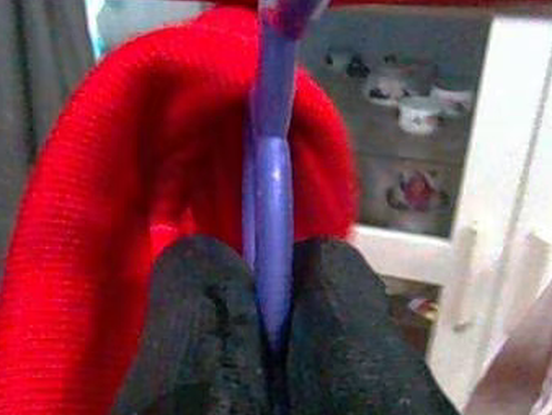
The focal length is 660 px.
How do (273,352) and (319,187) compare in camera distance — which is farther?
(319,187)

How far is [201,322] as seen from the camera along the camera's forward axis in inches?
2.82

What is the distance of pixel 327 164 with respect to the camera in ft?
0.408

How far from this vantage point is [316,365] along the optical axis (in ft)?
0.228

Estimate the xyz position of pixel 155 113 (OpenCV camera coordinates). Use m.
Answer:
(-0.022, -0.017, 0.119)

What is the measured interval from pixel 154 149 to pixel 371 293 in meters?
0.057

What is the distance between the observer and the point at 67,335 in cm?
10.8

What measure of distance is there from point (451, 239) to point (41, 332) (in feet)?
2.384

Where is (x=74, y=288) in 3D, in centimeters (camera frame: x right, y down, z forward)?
(-3.5, 1.4, 11.1)

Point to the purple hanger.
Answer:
(270, 211)

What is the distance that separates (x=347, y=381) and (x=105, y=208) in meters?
0.066

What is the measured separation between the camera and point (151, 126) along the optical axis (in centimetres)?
12.0

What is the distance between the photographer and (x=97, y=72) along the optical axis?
11.9cm

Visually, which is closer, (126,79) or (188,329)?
(188,329)

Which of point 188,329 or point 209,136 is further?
point 209,136

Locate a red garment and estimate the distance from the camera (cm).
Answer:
[118, 255], 11.9 cm

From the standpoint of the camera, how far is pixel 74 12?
40.63 inches

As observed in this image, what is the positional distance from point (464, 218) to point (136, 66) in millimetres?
692

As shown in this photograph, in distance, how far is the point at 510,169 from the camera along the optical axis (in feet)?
2.360
